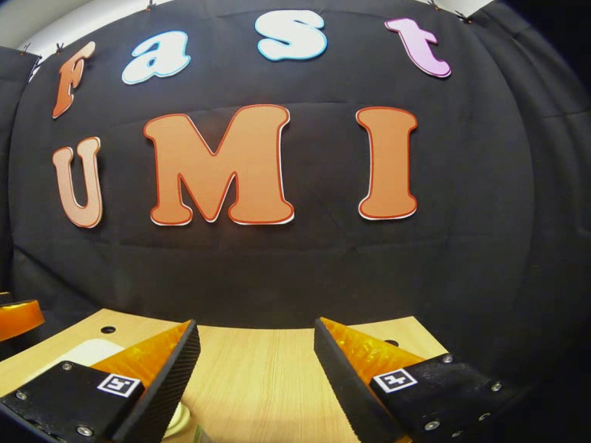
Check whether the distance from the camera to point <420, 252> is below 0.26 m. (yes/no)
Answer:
No
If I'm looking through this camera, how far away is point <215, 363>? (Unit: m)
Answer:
0.481 m
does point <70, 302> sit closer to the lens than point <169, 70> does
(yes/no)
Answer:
No
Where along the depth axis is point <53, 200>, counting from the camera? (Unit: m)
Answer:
0.509 m
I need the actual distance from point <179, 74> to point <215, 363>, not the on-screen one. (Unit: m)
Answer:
0.813 m
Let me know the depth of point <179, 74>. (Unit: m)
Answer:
0.452 m
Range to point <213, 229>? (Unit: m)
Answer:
0.558 m
